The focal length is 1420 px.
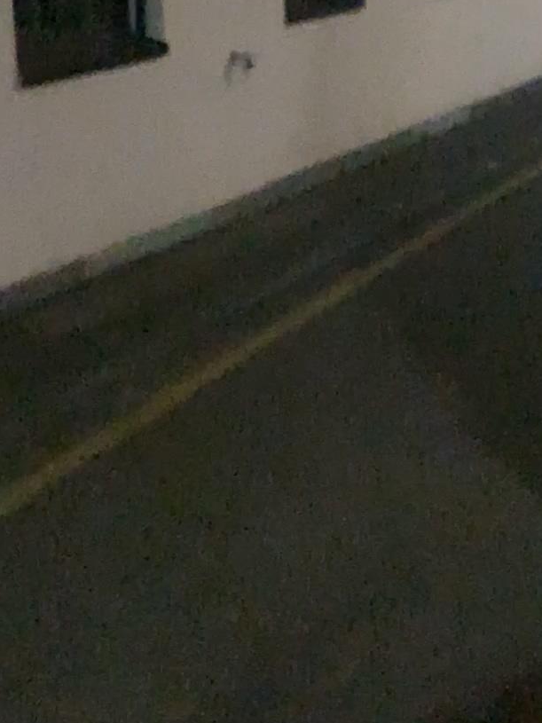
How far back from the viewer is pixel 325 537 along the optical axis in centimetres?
365

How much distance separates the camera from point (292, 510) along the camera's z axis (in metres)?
3.83

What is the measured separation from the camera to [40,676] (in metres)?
3.04

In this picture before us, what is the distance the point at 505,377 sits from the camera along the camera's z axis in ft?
15.6

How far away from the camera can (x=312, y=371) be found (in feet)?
16.2

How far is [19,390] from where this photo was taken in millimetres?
4728

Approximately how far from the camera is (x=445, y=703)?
2863 millimetres

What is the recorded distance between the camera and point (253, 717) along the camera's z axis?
285cm
